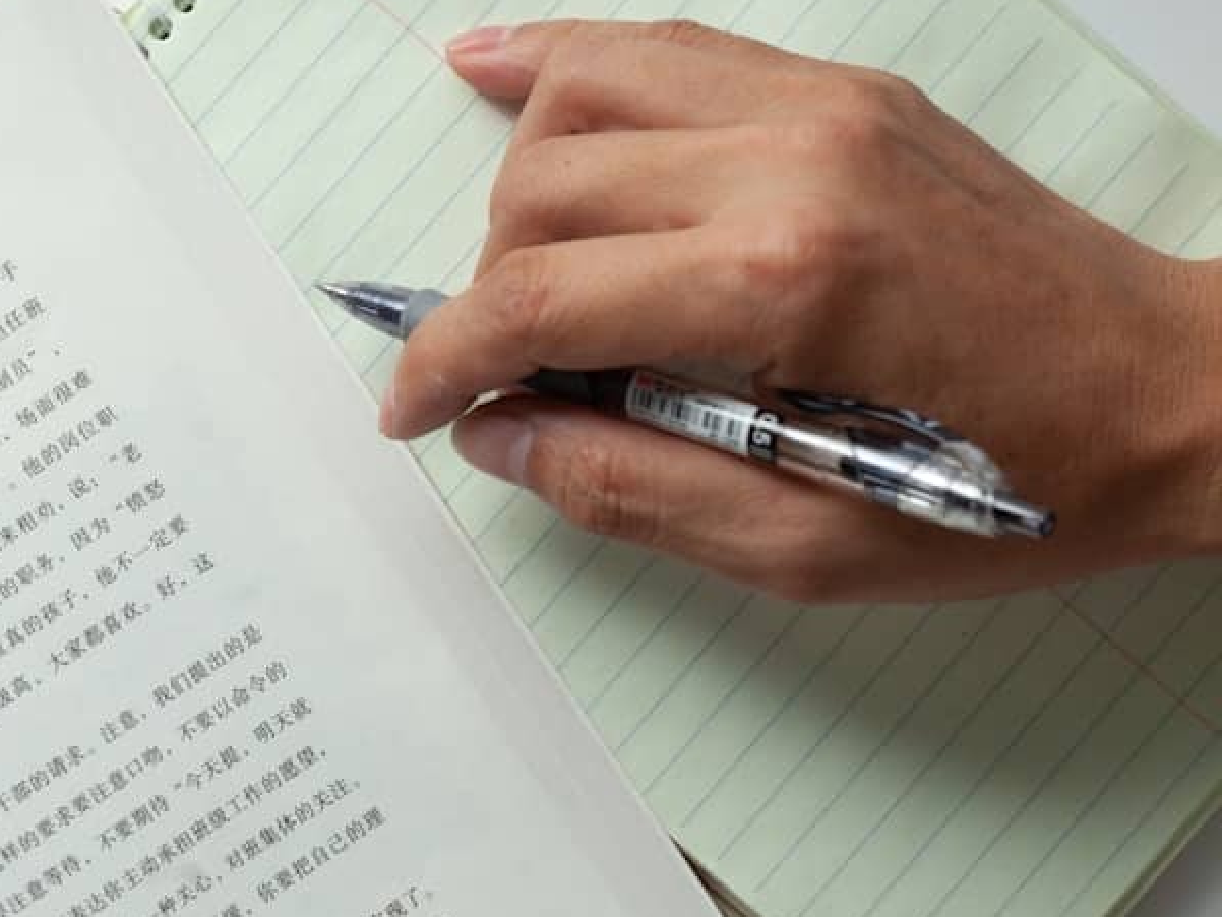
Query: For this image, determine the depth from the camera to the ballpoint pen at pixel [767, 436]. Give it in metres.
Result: 0.581 meters.
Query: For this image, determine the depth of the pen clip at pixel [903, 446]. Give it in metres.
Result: 0.572 meters.
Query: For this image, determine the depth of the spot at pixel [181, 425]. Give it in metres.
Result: 0.635 meters.
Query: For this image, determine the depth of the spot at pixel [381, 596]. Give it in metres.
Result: 0.633 meters.
